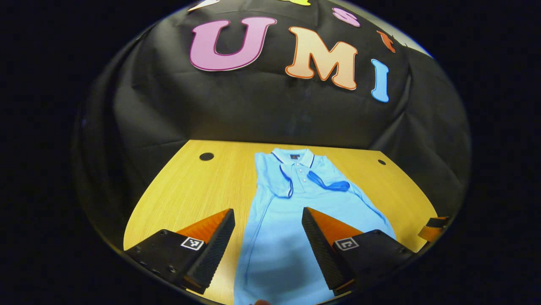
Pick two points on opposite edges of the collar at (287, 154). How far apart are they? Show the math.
Real size: about 15.1 cm
Edges: (271, 153), (314, 158)
Size in pixels = sqrt((314 - 271)^2 + (158 - 153)^2) = 43 px
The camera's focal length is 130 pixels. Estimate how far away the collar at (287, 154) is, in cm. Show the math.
Distance from the camera = focal length * real size / size in pixels = 130 * 15.1 / 43 = 45.7 cm
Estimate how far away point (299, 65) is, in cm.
38.0
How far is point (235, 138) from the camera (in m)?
0.534
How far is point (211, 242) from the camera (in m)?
0.073
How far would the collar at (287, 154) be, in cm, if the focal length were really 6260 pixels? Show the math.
Distance from the camera = focal length * real size / size in pixels = 6260 * 15.1 / 43 = 2198.3 cm
